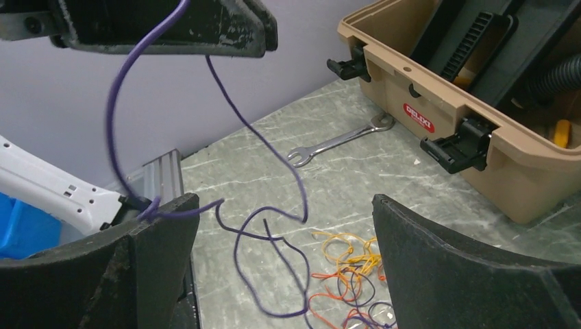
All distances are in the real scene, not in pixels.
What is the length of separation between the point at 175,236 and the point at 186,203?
17 mm

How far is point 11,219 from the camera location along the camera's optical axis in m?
0.59

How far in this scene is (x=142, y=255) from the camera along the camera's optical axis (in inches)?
3.67

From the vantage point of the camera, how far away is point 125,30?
0.13 meters

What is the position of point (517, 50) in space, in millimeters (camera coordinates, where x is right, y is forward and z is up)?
(326, 431, 165)

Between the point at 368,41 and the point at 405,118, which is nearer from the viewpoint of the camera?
the point at 368,41

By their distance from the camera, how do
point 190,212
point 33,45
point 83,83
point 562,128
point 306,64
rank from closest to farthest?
point 190,212 < point 562,128 < point 33,45 < point 83,83 < point 306,64

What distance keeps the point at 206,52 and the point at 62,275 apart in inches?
3.52

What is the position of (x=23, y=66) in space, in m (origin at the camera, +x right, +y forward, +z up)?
(-0.490, 0.530, 0.173)

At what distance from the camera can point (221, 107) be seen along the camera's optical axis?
727 millimetres

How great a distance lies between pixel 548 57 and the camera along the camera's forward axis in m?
0.41

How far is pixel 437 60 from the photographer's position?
0.54 meters

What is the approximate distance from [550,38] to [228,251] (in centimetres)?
56.1

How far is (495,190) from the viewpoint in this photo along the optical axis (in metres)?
0.40

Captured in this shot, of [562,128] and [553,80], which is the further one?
[562,128]

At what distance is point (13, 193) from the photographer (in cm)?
37.4

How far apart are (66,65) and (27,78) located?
0.232 feet

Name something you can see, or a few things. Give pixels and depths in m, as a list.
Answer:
- wrench (339, 142): 0.603 m
